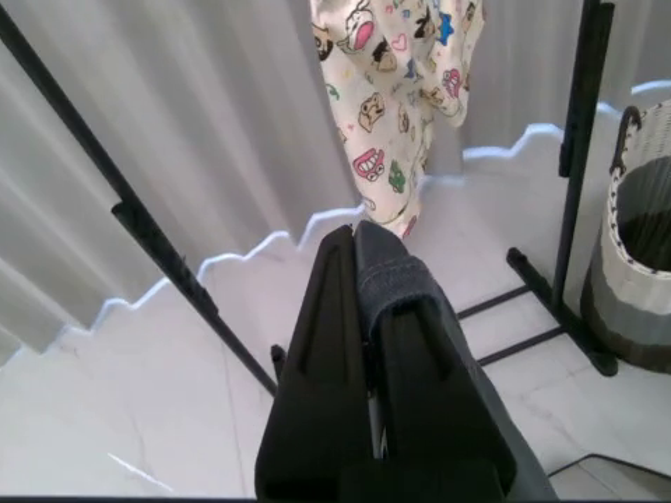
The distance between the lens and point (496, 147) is 61 in.
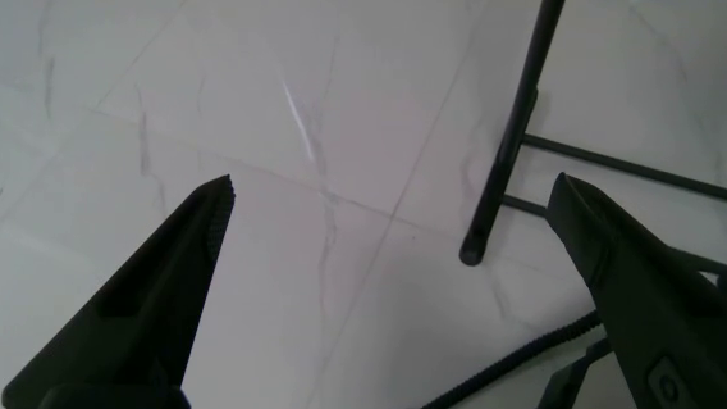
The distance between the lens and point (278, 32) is 41 in.
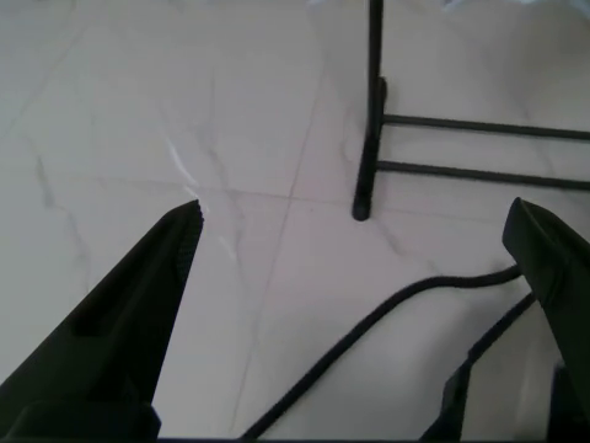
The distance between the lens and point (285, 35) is 46 in.
